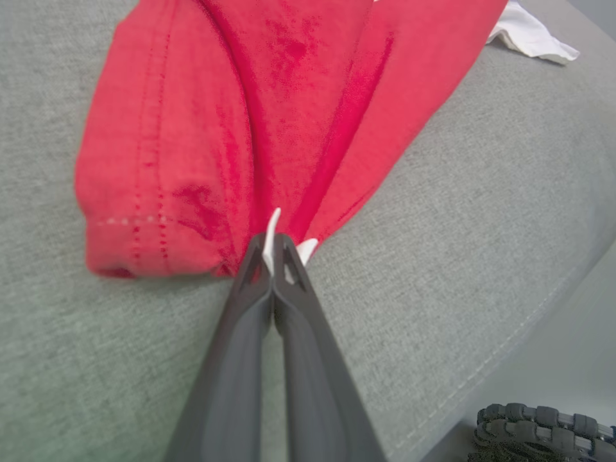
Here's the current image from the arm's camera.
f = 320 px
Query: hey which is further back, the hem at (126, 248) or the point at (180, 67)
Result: The point at (180, 67).
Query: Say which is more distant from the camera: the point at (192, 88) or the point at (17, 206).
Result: The point at (192, 88).
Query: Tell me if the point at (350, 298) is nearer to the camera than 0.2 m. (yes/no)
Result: Yes.
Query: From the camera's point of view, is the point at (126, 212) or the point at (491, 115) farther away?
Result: The point at (491, 115).
